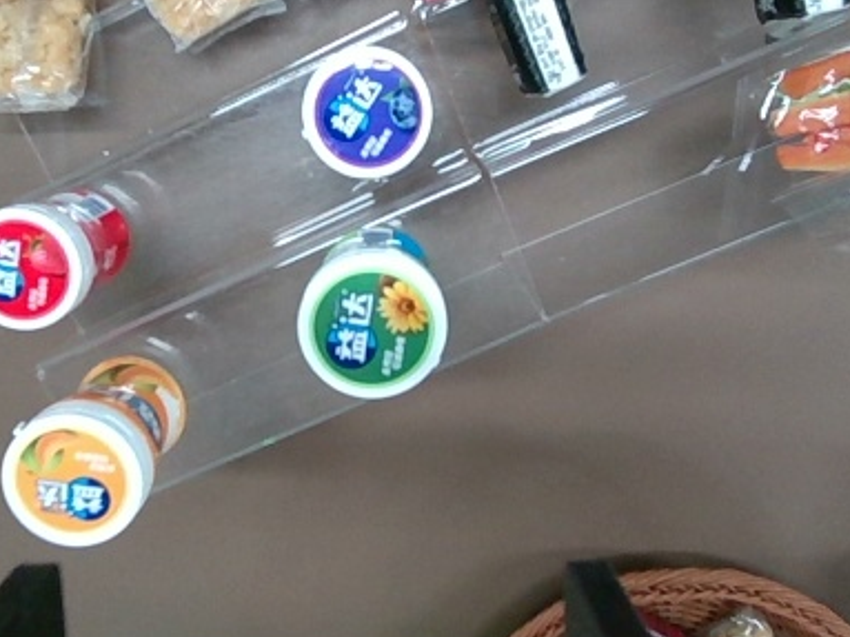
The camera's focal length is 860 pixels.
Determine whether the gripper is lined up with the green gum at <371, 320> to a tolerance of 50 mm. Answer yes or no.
Yes
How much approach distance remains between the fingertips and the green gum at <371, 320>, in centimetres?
About 15.9 cm
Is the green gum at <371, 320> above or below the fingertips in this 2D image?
Above
